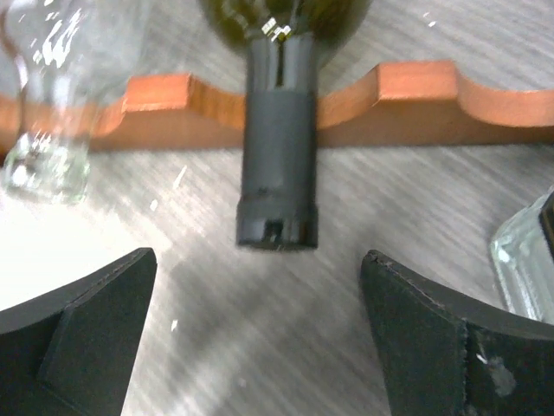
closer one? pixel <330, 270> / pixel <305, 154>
pixel <305, 154>

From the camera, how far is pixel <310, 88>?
138 millimetres

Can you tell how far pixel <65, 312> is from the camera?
83 millimetres

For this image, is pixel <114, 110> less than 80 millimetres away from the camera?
nope

